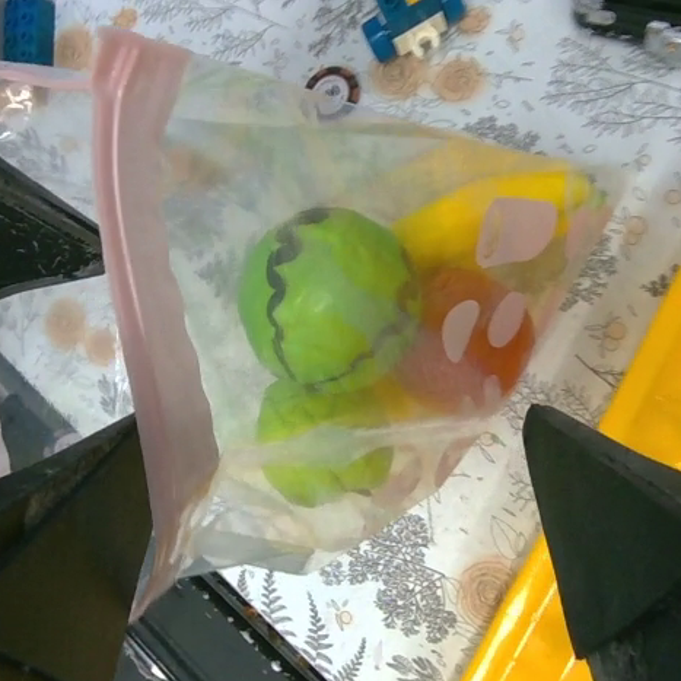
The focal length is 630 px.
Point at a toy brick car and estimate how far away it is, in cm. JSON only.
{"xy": [409, 35], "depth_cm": 37.9}
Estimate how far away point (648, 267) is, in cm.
34.6
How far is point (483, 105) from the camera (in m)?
0.39
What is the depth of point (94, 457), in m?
0.11
